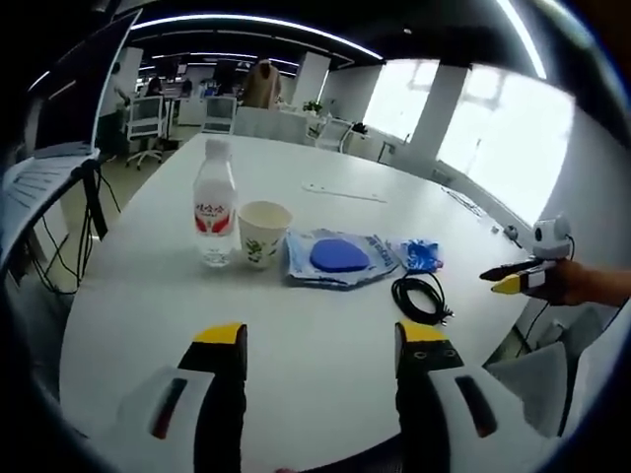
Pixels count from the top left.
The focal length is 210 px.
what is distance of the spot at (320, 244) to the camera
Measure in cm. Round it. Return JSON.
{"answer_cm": 36}
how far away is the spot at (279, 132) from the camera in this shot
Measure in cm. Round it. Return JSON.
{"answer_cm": 111}
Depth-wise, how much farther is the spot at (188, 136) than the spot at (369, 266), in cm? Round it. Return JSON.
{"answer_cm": 284}
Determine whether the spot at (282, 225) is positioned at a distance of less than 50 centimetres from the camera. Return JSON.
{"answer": true}
